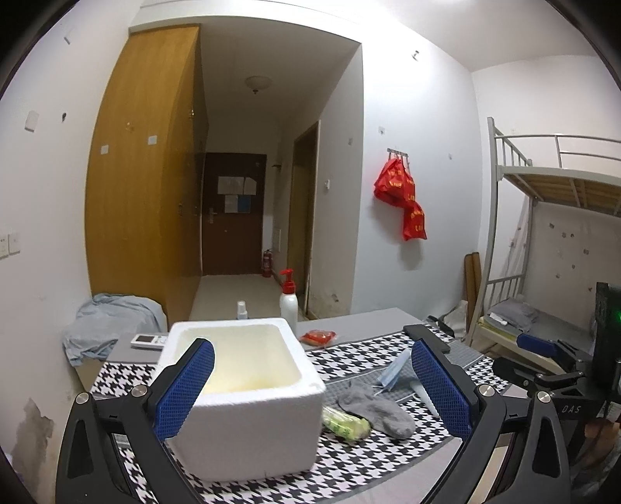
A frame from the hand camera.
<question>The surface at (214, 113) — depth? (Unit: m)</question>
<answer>Around 2.84 m.</answer>
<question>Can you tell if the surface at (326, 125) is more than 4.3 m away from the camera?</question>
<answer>No.</answer>
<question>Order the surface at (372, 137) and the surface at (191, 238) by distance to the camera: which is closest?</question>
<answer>The surface at (372, 137).</answer>
